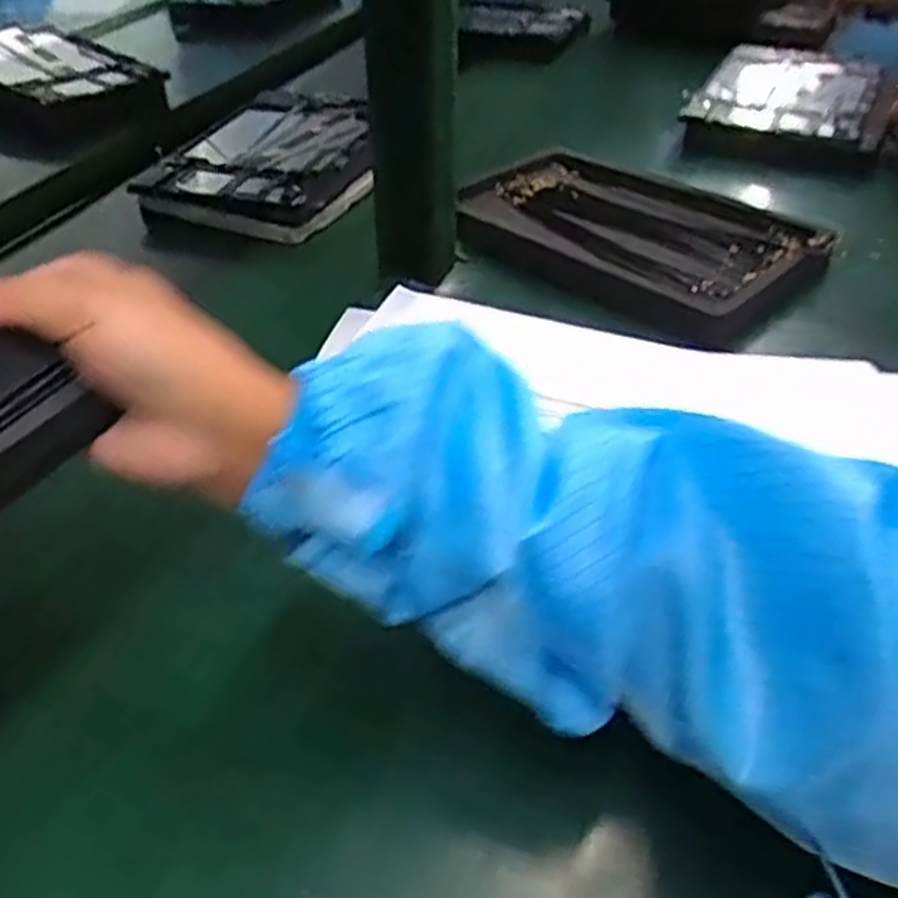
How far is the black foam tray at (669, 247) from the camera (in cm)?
59.9
